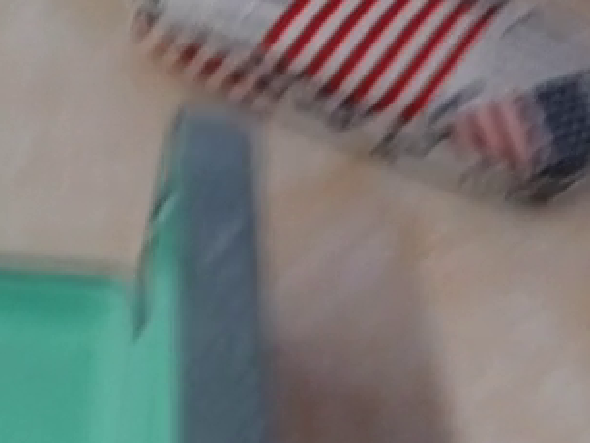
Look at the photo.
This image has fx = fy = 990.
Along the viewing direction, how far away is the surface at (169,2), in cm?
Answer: I'd say 29.6 centimetres.
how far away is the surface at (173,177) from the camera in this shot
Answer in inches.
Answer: Close to 7.6 inches.
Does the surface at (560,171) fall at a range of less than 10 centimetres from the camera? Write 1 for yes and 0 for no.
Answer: 0
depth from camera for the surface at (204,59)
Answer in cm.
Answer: The depth is 30.1 centimetres.
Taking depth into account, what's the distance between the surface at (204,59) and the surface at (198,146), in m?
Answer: I'd say 0.113 metres.
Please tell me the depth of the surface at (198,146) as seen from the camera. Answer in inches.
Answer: Around 7.7 inches.
